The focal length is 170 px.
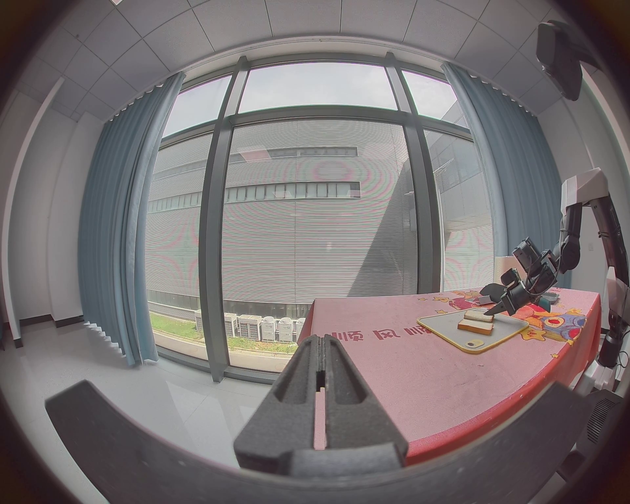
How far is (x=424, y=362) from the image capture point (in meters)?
0.210

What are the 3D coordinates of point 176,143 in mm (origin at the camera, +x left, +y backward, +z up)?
(1260, -1125, 989)

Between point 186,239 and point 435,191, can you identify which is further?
point 186,239

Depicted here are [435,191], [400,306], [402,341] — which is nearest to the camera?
[402,341]

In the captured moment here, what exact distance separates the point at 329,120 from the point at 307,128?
0.191 m

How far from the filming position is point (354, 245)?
1.099m

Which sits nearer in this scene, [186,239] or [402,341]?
[402,341]

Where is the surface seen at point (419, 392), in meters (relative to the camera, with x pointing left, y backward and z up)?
(-0.129, -0.152, -0.174)

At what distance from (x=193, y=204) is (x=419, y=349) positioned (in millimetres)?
1496

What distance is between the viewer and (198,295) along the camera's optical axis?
3.601 feet

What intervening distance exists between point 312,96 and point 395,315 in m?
1.637

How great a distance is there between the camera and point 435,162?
1.067 meters

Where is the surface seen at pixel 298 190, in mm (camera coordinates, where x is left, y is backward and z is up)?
(106, -1115, 412)

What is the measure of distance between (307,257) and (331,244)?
0.580 feet

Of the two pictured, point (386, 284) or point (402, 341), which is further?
point (386, 284)

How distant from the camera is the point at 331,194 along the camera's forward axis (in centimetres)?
110.7

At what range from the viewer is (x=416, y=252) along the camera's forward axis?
108.2 centimetres

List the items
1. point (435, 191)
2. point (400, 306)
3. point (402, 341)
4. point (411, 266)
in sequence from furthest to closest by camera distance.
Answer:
point (411, 266) → point (435, 191) → point (400, 306) → point (402, 341)

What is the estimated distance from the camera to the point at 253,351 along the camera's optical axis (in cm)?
110.9

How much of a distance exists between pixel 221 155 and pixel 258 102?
62.3 centimetres

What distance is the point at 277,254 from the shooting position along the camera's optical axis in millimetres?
1114

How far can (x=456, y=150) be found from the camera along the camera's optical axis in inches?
41.30

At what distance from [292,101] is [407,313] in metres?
1.634
